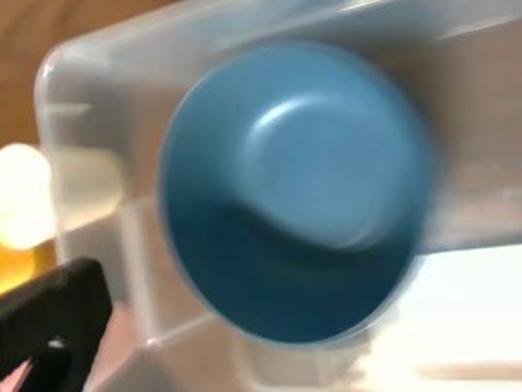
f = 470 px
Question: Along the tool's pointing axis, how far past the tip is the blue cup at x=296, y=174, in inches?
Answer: 8.1in

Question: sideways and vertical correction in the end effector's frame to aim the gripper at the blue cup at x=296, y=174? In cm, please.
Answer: left by 2.0cm; down by 8.9cm

